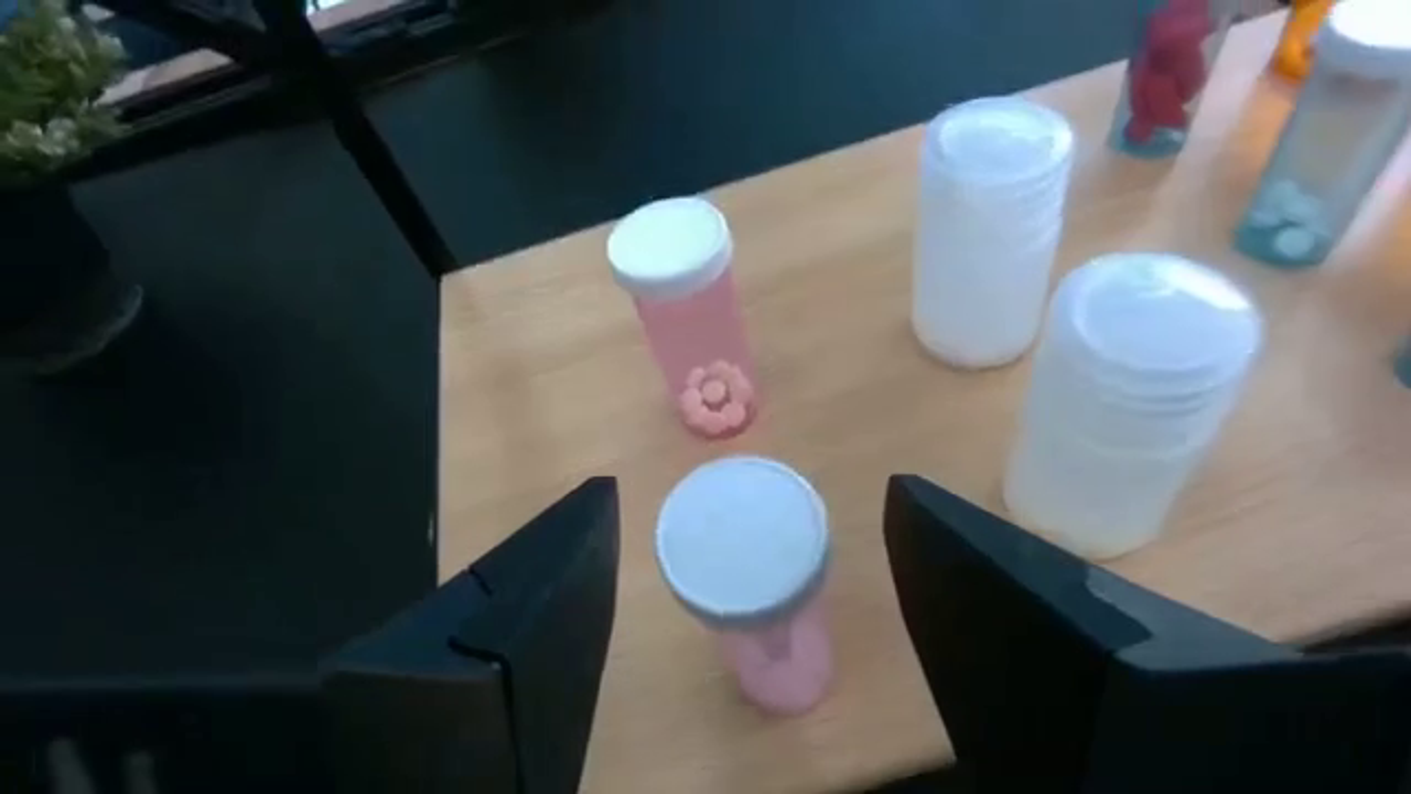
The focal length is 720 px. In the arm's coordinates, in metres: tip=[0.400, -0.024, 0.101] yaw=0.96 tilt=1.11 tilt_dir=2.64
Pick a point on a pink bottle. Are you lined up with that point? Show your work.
Pink bottle: pixel (669, 243)
Spot straight below the gripper: (768, 520)
Gap right in the image ≈ -0.015 m
Gap up in the image ≈ 0.063 m
Image right, in the arm's axes = (cos(yaw), sin(yaw)) = (cos(0.96), sin(0.96)) = (0.574, 0.819)
Image up, in the arm's axes = (-sin(yaw), cos(yaw)) = (-0.819, 0.574)
Move = gap right * image right + gap up * image up = -0.015 * (0.574, 0.819) + 0.063 * (-0.819, 0.574) = (-0.060, 0.024) m
Target = tip + move = (0.400, -0.024) + (-0.060, 0.024) = (0.340, 0.000) m
Length of the move = sqrt((-0.060)^2 + 0.024^2) = 0.065 m
Lined up (within 0.02 m)? 0.065 >= 0.02, so no
